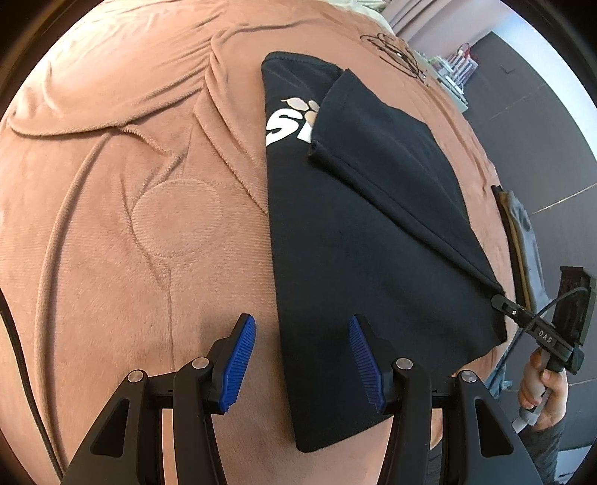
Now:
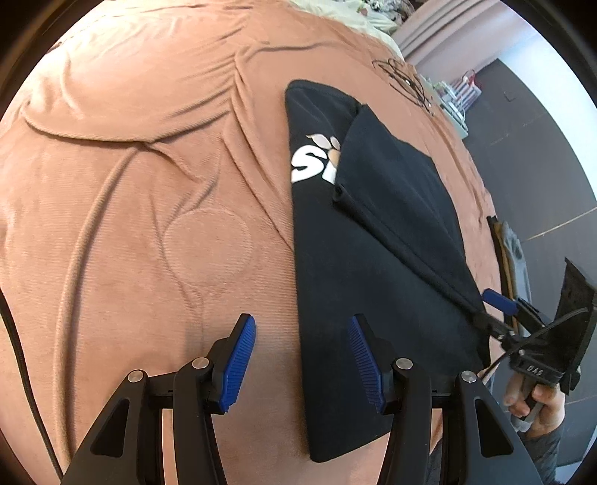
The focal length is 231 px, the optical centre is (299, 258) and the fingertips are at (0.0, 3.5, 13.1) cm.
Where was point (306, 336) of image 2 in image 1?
[286, 310]
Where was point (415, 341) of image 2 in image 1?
[417, 315]
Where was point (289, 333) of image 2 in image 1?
[265, 304]
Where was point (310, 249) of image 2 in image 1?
[286, 211]
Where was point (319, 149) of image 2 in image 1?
[294, 111]
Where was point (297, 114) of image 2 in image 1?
[272, 83]
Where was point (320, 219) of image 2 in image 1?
[295, 179]
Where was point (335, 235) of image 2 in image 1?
[312, 194]
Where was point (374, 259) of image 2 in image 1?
[361, 220]
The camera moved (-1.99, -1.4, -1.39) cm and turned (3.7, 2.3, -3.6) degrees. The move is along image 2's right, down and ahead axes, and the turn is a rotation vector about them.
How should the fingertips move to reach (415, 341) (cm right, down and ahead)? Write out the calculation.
Same point in image 1: (417, 315)
Lens distortion: too large to triangulate
Depth ~ 17.2 cm
Right of the camera ~ 10.1 cm
Down from the camera ~ 7.2 cm
Offset = (right, down, depth) - fingertips = (10.1, 7.2, 17.2) - (0.0, 3.5, 13.1) = (10.1, 3.7, 4.1) cm
Between the fingers? no
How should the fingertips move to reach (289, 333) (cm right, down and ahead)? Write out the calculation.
Same point in image 1: (265, 304)
Lens distortion: small
Corrected for the turn = (265, 304) rotated by (-3.7, -2.3, 3.6) degrees = (252, 318)
Parallax in x = 252 - 289 = -37 px
Pixels from centre = 252 - 299 = -47 px
Depth = (focal length * move right - pixels from centre * move ahead) / parallax = (231 * (-1.99) - (-47) * (-1.39)) / (-37) = (-459.69 - 65.33) / (-37) = -525.02 / (-37) = 14.2 cm
Right of the camera ~ -0.6 cm
Down from the camera ~ 4.8 cm
Offset = (right, down, depth) - fingertips = (-0.6, 4.8, 14.2) - (0.0, 3.5, 13.1) = (-0.6, 1.3, 1.1) cm
Between the fingers? maybe
